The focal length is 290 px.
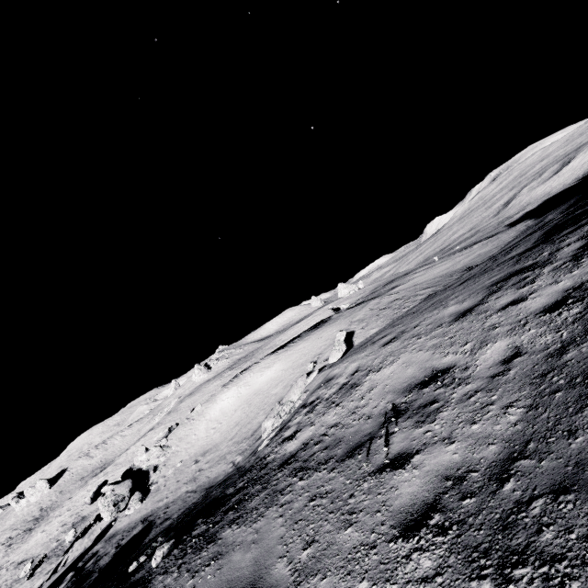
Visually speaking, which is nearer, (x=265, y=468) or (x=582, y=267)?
(x=582, y=267)

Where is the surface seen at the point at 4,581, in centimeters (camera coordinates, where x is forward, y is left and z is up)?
(2430, 2396, -2373)

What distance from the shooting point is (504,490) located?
8.09 feet

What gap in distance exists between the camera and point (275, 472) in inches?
246

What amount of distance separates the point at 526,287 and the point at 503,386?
11.2 ft

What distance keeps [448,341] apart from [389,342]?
243 centimetres

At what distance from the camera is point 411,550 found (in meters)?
2.57

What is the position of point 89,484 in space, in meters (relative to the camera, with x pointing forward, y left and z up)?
(36.12, 25.12, -23.42)

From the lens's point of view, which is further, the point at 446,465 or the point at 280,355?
the point at 280,355

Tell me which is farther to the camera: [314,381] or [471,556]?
[314,381]

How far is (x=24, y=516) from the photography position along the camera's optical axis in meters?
43.1

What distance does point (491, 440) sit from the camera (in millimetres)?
3119

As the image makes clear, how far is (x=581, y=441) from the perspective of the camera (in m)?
2.33

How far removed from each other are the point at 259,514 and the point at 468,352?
4.54 m

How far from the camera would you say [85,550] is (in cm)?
1288

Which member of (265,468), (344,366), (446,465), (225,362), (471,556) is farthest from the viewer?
(225,362)

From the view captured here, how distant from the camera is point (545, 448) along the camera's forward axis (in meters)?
2.53

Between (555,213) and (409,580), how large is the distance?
15.7m

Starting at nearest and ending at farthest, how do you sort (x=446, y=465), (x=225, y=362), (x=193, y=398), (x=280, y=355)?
1. (x=446, y=465)
2. (x=280, y=355)
3. (x=193, y=398)
4. (x=225, y=362)

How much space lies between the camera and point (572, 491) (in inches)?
79.7

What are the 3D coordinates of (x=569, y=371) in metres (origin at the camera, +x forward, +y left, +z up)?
(3.22, -3.02, -0.85)

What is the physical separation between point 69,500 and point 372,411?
49.3 metres

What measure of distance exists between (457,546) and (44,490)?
67.9m
